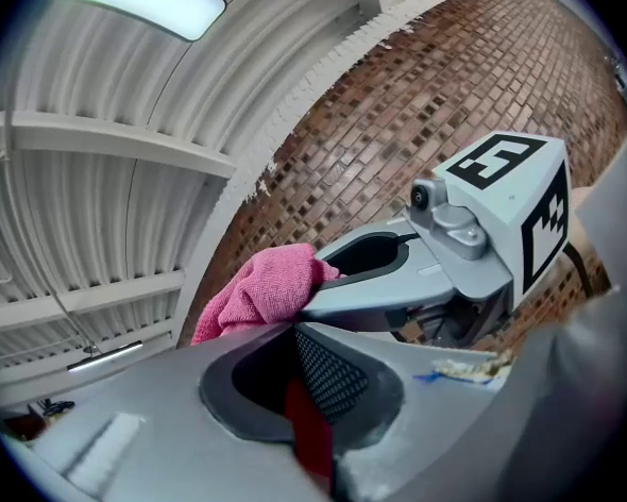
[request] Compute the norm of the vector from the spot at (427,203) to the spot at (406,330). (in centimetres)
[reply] ~75.1 cm.
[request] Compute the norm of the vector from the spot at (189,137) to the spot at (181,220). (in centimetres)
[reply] ~71.3 cm.
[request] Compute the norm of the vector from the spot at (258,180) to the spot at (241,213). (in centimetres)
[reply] ~23.4 cm.
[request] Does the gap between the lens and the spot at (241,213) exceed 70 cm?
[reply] Yes.
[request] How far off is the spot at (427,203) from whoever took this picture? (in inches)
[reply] ~3.5 in.
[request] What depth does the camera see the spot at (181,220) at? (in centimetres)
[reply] ~113.2 cm.
